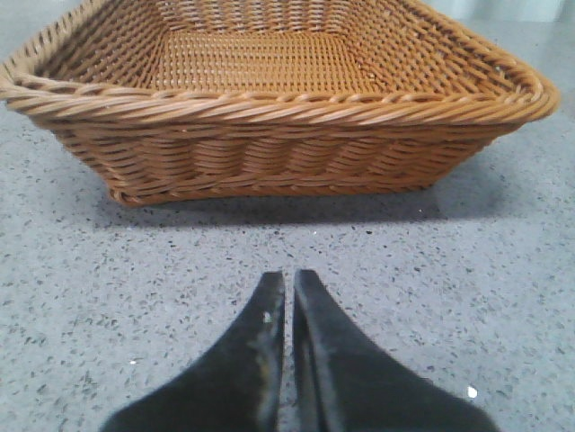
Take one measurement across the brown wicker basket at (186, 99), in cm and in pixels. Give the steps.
Real size ≈ 21.6 cm
Edges: (8, 102), (557, 102)
Size in the image = 557 - 8 = 549 px
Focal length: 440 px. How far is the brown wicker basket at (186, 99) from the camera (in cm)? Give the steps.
Distance = focal length * real size / size in the image = 440 * 21.6 / 549 = 17.3 cm
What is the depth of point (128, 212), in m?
0.21
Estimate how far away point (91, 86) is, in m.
0.16
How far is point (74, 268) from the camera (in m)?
0.18
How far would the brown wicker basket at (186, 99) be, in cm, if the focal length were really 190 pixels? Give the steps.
Distance = focal length * real size / size in the image = 190 * 21.6 / 549 = 7.5 cm
